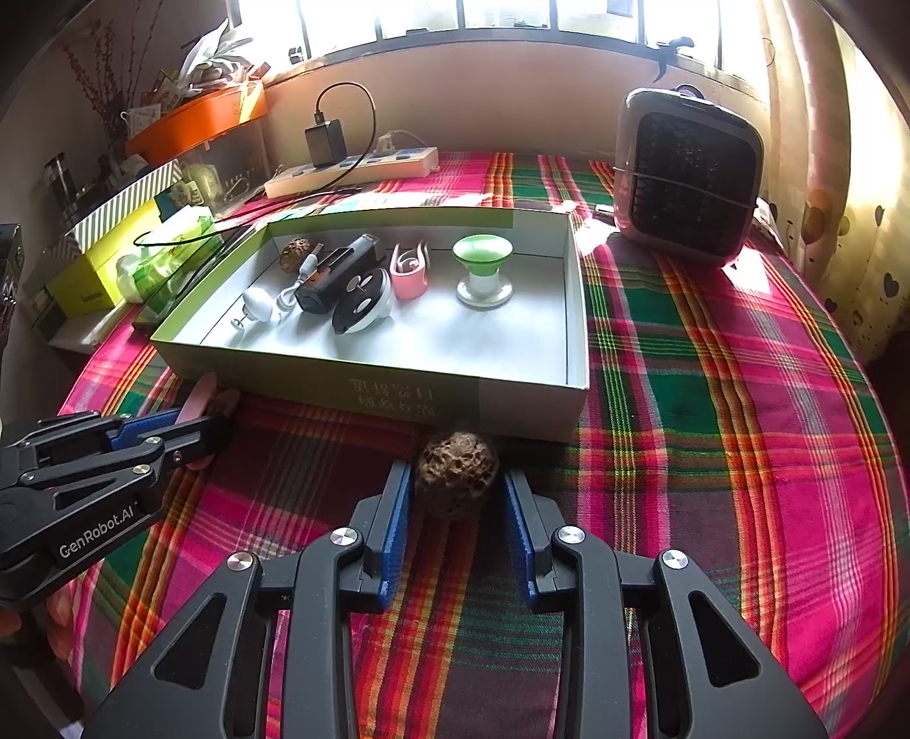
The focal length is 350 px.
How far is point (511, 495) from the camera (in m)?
0.097
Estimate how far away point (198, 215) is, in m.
0.304
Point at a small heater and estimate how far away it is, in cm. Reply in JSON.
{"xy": [690, 160], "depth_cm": 16.4}
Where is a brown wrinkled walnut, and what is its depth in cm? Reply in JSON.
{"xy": [459, 465], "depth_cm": 10.5}
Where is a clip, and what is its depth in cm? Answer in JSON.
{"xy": [409, 265], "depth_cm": 21.0}
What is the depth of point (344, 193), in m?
0.367
